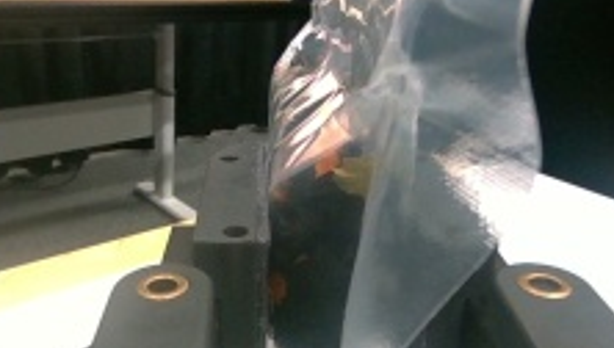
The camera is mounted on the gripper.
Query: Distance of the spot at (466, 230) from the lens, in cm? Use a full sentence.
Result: From where the picture was taken, the spot at (466, 230) is about 7.5 cm away.
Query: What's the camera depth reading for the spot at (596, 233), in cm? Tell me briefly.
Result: The spot at (596, 233) sits 57.9 cm from the camera.
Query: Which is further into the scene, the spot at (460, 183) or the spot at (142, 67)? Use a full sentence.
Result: Given the spot at (460, 183) and the spot at (142, 67), the farther one from the lens is the spot at (142, 67).
